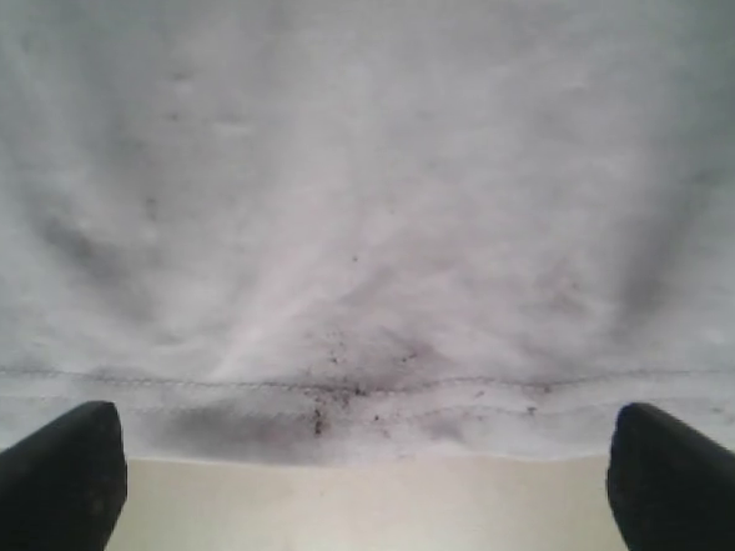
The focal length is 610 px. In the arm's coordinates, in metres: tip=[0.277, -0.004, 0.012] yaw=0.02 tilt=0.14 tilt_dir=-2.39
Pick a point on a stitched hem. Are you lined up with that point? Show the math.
Stitched hem: at (368, 394)
Going straight down, the gripper lands at: (372, 375)
Gap right in the picture ≈ -0.001 m
Gap up in the picture ≈ -0.005 m
Picture right, in the arm's axes = (cos(yaw), sin(yaw)) = (cos(0.02), sin(0.02)) = (1.000, 0.020)
Picture up, in the arm's axes = (-sin(yaw), cos(yaw)) = (-0.020, 1.000)
Move = gap right × picture right + gap up × picture up = -0.001 × (1.000, 0.020) + (-0.005) × (-0.020, 1.000) = (-0.001, -0.005) m
Goal = tip + move = (0.277, -0.004) + (-0.001, -0.005) = (0.276, -0.009) m
Length of the move = √((-0.001)² + (-0.005)²) = 0.005 m
Lined up (within 0.02 m)? 0.005 < 0.02, so yes
